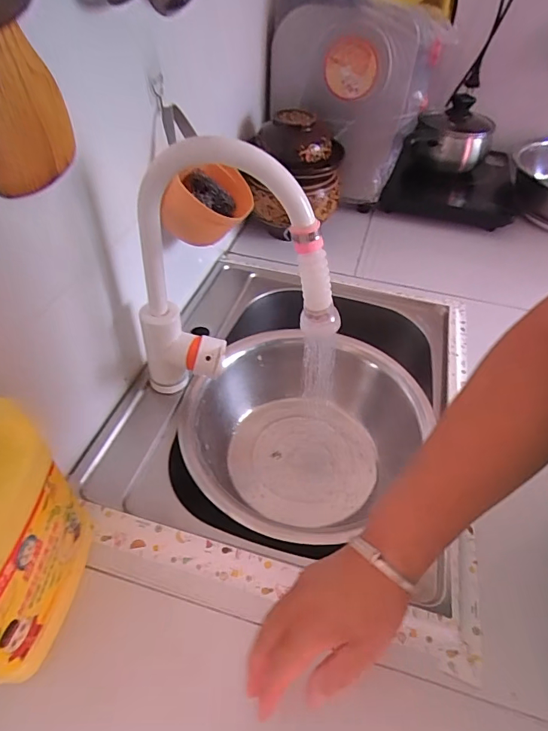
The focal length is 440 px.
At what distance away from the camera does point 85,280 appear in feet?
1.535

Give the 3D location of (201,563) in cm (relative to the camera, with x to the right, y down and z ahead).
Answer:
(-7.4, 20.2, 45.1)

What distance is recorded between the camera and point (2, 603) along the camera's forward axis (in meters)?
0.310

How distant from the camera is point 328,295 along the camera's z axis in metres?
0.442

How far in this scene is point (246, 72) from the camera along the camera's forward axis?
84.8 centimetres

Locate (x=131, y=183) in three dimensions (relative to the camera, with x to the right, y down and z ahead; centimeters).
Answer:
(-18.8, -23.9, 58.1)

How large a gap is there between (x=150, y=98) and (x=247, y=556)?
51.8cm

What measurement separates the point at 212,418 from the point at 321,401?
7.89 inches

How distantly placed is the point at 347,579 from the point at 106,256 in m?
0.397

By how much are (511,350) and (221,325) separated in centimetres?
48.1

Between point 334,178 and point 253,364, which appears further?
point 334,178

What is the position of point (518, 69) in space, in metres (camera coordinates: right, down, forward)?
(0.536, -0.647, 0.966)

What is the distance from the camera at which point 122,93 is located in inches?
19.84

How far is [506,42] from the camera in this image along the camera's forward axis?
0.941m

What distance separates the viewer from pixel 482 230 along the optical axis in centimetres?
96.1

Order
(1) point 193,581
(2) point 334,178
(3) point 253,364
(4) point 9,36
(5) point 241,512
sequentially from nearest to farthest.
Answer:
(4) point 9,36 → (1) point 193,581 → (5) point 241,512 → (3) point 253,364 → (2) point 334,178

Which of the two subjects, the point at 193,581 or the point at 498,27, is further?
the point at 498,27

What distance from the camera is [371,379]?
0.649 m

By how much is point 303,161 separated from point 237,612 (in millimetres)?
699

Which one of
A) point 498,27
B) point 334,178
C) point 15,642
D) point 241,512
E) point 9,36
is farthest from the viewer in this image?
point 498,27

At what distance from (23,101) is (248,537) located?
43.4 cm

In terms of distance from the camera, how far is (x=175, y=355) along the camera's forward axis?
21.52 inches

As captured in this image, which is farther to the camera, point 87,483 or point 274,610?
point 87,483
